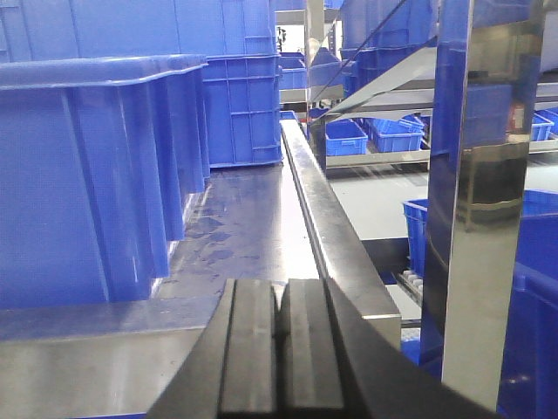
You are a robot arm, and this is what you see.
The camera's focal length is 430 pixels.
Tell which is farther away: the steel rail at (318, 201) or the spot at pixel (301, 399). The steel rail at (318, 201) is deeper.
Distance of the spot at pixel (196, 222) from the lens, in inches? It's 17.9 inches away.
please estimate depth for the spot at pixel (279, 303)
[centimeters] Looks like 10.3 centimeters.
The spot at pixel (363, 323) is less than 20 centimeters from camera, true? yes
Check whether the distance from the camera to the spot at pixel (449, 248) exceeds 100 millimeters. yes
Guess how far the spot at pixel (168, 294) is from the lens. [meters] The depth is 0.307 meters.
